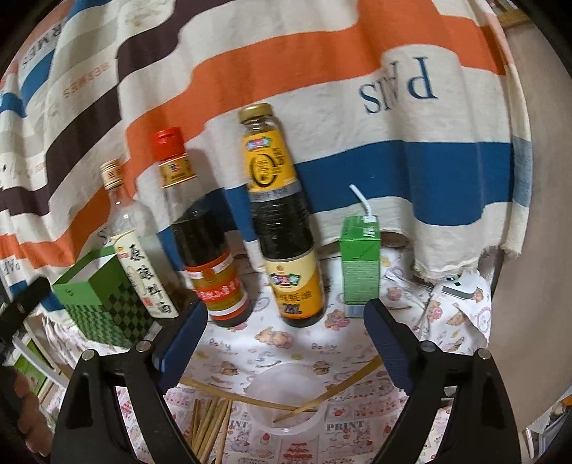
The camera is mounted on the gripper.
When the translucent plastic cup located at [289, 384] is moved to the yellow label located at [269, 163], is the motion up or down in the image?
up
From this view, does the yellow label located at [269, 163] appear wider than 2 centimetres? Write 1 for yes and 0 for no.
1
